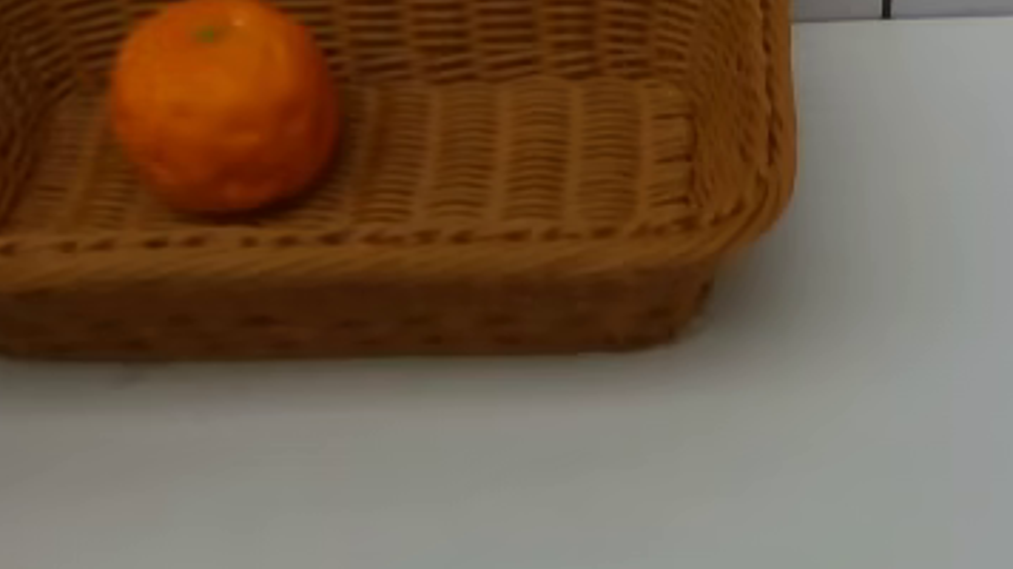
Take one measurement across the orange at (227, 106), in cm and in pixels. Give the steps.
Actual size ≈ 7.5 cm
Edge pixels: (106, 106), (340, 106)
Apparent size = 340 - 106 = 234 px
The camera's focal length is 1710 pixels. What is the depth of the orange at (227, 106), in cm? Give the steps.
Distance = focal length × actual size / apparent size = 1710 × 7.5 / 234 = 54.8 cm
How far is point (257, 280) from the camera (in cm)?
48.7
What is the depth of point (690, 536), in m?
0.500
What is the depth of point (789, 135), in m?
0.514
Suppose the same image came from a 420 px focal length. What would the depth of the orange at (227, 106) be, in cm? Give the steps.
Distance = focal length × actual size / apparent size = 420 × 7.5 / 234 = 13.5 cm
